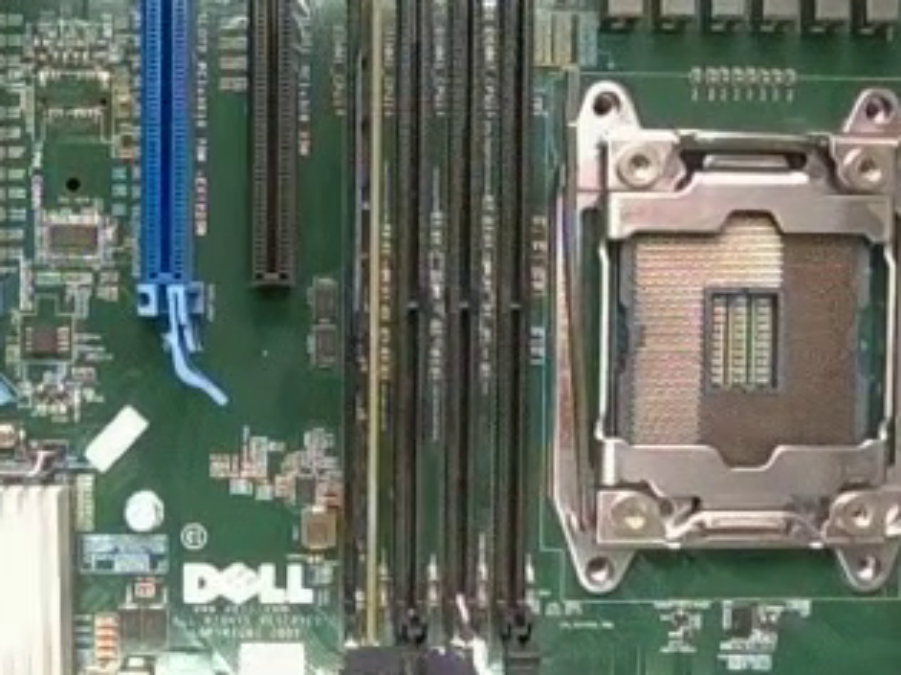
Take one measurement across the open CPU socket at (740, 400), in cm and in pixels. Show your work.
Actual span ~ 8.4 cm
Opposite edges: (740, 133), (740, 550)
Span in the image = 550 - 133 = 417 px
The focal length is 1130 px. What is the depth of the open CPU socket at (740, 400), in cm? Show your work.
Depth = focal length * actual span / span in the image = 1130 * 8.4 / 417 = 22.8 cm
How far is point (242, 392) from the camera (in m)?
0.228
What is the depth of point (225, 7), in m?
0.225
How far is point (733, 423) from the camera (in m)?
0.228
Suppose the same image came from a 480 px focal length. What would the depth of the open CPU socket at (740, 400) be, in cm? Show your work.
Depth = focal length * actual span / span in the image = 480 * 8.4 / 417 = 9.7 cm
